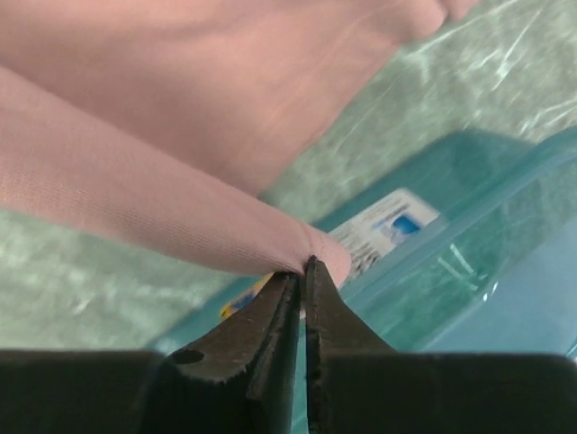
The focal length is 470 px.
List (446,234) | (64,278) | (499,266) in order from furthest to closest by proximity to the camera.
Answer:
(499,266)
(64,278)
(446,234)

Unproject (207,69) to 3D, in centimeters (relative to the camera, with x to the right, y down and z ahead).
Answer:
(-3.6, -6.7, 21.3)

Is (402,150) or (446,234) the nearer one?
(446,234)

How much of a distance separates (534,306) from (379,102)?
0.826 ft

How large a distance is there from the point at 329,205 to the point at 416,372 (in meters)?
0.254

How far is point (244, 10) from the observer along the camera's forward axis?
0.206 metres

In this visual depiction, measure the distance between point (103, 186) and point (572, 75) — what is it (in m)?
0.333

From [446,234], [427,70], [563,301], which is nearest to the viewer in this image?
[446,234]

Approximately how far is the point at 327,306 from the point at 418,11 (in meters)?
0.184

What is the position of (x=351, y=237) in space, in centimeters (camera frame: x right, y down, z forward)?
(3.4, 1.1, 24.9)

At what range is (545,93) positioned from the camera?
0.318 meters

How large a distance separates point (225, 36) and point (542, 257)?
338 millimetres

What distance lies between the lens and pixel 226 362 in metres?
0.072

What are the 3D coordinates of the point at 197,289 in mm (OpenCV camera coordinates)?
(-53, 42, 276)

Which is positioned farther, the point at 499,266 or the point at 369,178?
the point at 499,266

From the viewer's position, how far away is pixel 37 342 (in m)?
0.249

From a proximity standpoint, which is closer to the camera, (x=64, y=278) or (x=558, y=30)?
(x=64, y=278)

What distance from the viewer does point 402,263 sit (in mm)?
215

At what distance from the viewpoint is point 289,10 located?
214mm

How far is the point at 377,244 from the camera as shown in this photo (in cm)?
23.5

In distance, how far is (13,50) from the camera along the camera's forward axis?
0.180 metres

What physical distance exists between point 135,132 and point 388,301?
0.766 ft

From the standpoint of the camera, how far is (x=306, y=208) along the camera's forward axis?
27.9cm
